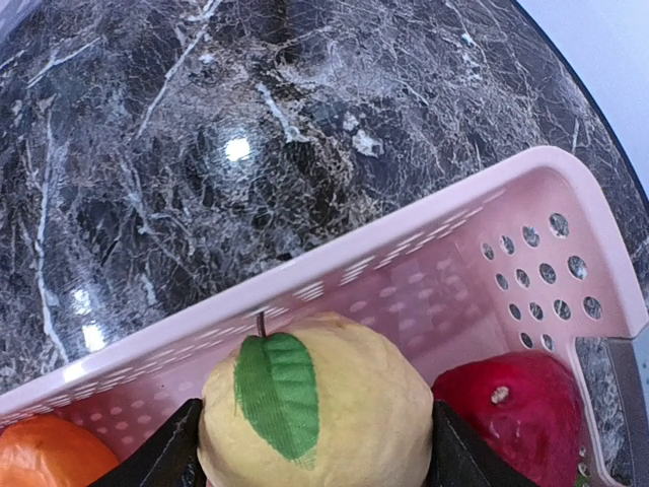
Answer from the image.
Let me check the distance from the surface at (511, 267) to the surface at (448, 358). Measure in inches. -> ~2.2 inches.
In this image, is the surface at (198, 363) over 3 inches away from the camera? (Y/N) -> Y.
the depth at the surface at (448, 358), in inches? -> ~6.0 inches.
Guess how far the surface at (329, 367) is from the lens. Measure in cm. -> ~7.2 centimeters.
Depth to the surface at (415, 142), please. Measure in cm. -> ~16.9 centimeters.
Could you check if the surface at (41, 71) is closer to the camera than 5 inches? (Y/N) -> N.
